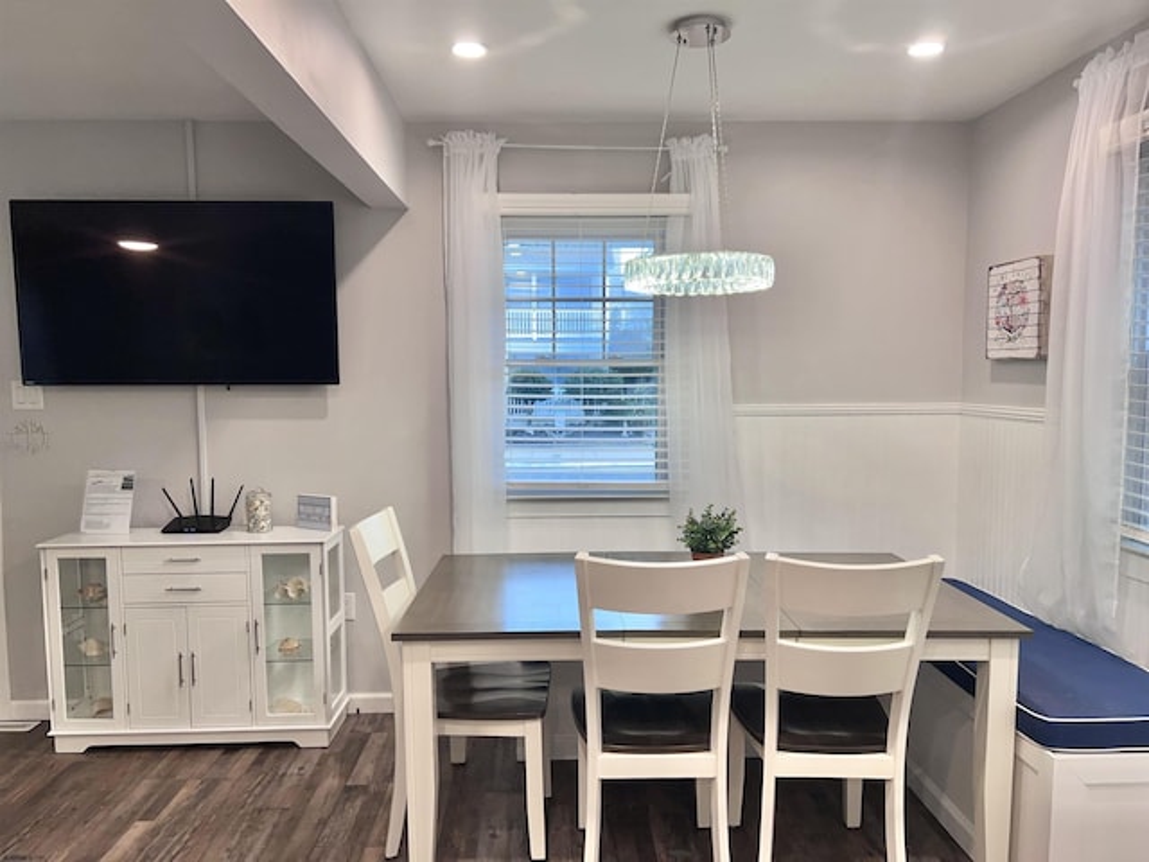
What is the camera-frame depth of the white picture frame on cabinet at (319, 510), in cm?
318.4
